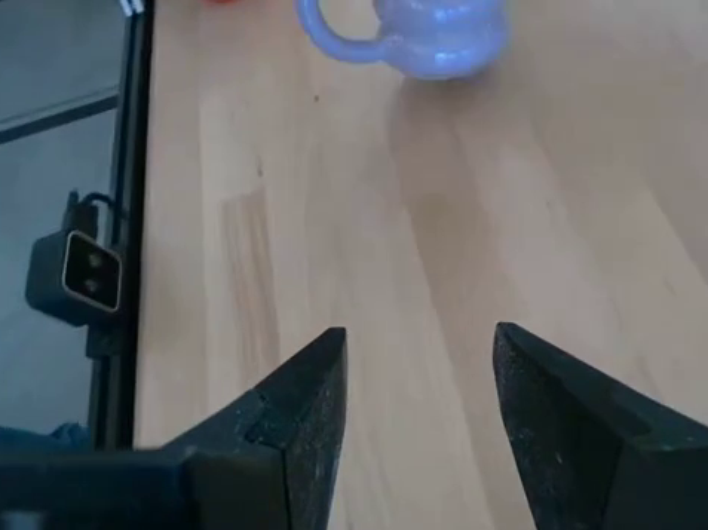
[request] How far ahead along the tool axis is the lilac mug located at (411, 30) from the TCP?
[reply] About 8.7 inches, forward only.
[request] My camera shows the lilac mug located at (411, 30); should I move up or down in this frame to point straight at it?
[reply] In the picture, up.
